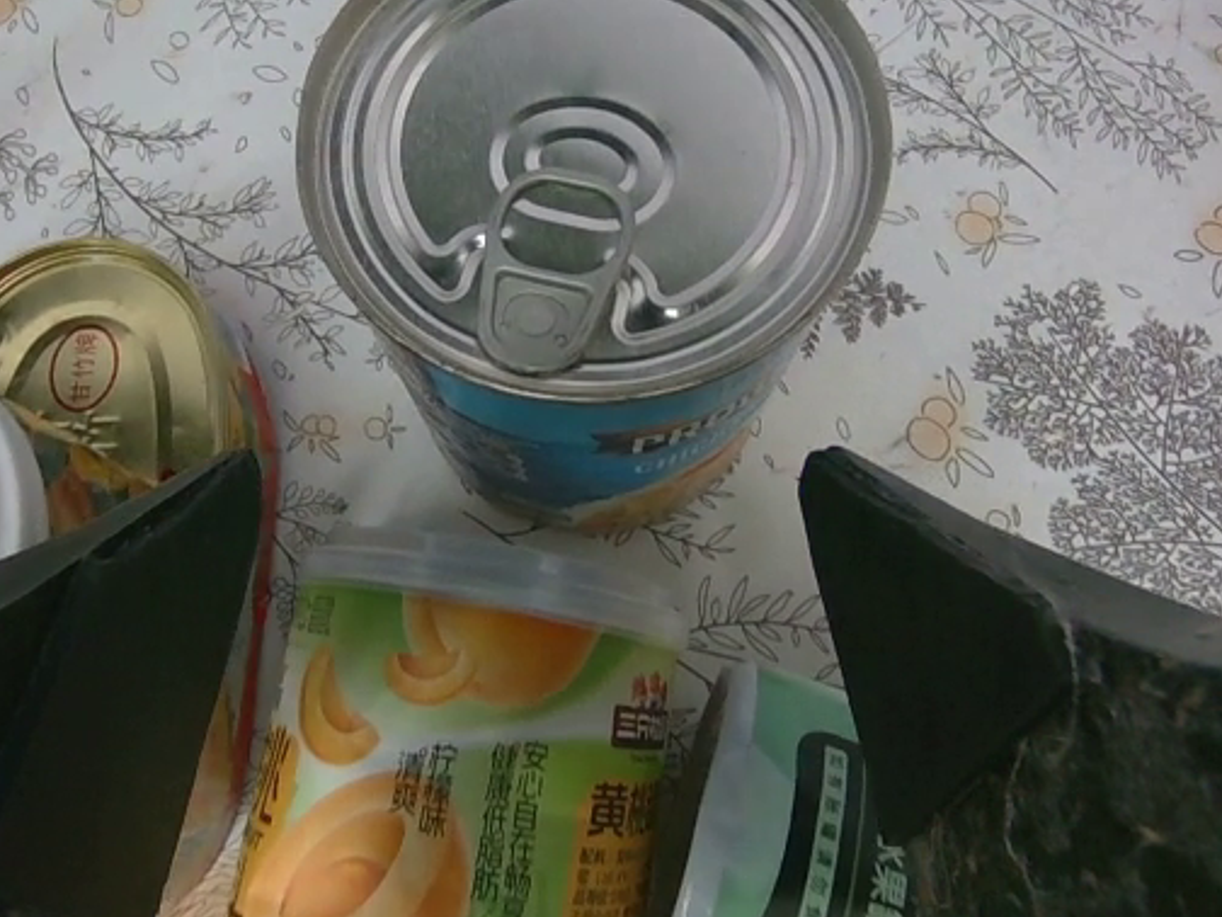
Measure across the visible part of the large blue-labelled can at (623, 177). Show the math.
True size ≈ 8.3 cm
Edges: (379, 330), (859, 31)
Apparent size = √((859 - 379)² + (330 - 31)²) = 566 px
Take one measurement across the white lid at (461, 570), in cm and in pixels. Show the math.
True size ≈ 6.2 cm
Edges: (326, 545), (679, 612)
Apparent size = √((679 - 326)² + (612 - 545)²) = 359 px
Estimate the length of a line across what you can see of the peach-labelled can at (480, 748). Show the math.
True size ≈ 6.4 cm
Edges: (275, 718), (661, 776)
Apparent size = √((661 - 275)² + (776 - 718)²) = 390 px
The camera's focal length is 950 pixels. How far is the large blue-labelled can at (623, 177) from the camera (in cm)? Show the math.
Depth = focal length × true size / apparent size = 950 × 8.3 / 566 = 13.9 cm
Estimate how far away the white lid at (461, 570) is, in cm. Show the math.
Depth = focal length × true size / apparent size = 950 × 6.2 / 359 = 16.4 cm
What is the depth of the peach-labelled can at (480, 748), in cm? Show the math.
Depth = focal length × true size / apparent size = 950 × 6.4 / 390 = 15.6 cm
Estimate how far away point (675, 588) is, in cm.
22.0
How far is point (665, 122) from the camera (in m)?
0.141
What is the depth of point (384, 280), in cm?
13.2
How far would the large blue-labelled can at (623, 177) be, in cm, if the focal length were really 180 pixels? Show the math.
Depth = focal length × true size / apparent size = 180 × 8.3 / 566 = 2.6 cm
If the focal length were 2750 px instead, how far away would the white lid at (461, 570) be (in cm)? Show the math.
Depth = focal length × true size / apparent size = 2750 × 6.2 / 359 = 47.5 cm
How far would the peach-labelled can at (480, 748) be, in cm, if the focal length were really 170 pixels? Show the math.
Depth = focal length × true size / apparent size = 170 × 6.4 / 390 = 2.8 cm
